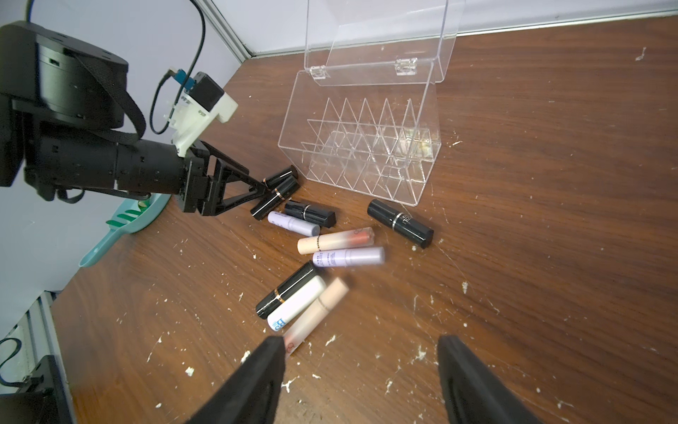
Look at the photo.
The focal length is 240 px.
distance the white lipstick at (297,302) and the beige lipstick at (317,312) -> ~2.8 cm
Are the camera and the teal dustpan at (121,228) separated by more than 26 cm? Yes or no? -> yes
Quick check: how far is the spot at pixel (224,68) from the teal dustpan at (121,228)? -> ~48.4 cm
